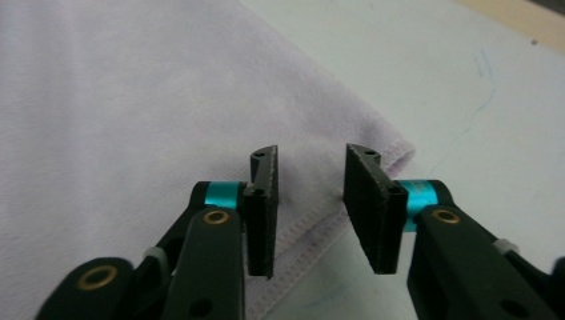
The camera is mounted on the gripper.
* **true distance the spot at <95, 158> to the spot at <505, 166>:** 0.18 meters
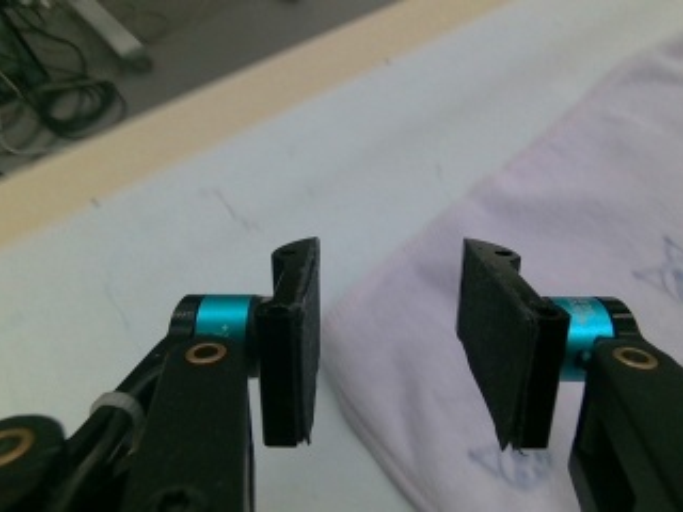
* **true distance the spot at <404, 169> to the spot at <355, 389>:** 0.12 meters
